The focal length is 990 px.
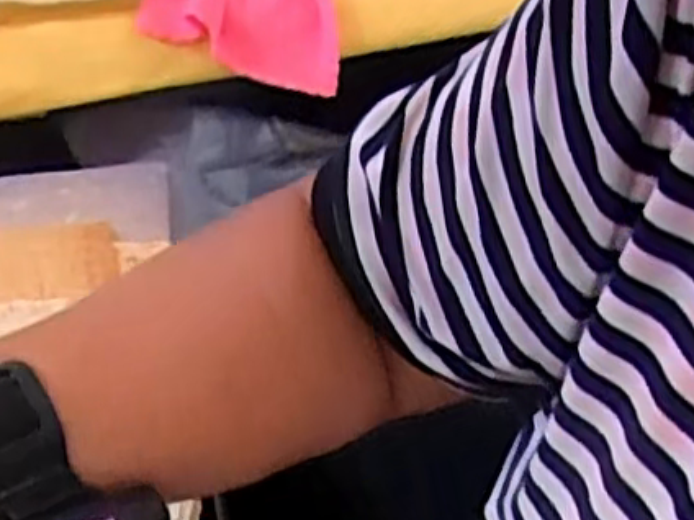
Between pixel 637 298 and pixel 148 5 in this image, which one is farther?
pixel 148 5

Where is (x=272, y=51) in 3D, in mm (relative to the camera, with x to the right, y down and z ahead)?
(-62, -170, 821)

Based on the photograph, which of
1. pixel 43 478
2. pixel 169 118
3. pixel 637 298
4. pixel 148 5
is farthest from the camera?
pixel 169 118

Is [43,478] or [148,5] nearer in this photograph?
[43,478]

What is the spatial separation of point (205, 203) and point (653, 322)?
38.96 inches

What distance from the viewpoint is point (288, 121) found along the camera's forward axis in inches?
52.91

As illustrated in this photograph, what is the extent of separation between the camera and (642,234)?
280 millimetres

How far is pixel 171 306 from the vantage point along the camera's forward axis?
1.179 feet

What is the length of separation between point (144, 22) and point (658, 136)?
600mm

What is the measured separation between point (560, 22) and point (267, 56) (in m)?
0.542

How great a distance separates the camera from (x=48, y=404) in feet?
1.053

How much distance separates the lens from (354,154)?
0.374 meters

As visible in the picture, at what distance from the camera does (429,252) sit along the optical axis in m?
0.343

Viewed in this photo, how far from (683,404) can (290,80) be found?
2.002 ft

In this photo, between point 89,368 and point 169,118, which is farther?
point 169,118

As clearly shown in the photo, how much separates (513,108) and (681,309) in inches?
3.28

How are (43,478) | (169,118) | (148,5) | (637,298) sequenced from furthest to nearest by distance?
1. (169,118)
2. (148,5)
3. (43,478)
4. (637,298)

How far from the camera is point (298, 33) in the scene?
0.833m

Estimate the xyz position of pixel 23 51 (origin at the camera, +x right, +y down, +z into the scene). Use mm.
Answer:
(-269, -174, 814)

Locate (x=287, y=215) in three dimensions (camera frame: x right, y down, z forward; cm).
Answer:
(-2.4, -1.7, 39.0)

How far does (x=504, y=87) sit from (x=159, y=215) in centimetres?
49.8

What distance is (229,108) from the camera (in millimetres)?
1269

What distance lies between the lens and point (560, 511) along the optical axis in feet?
1.026
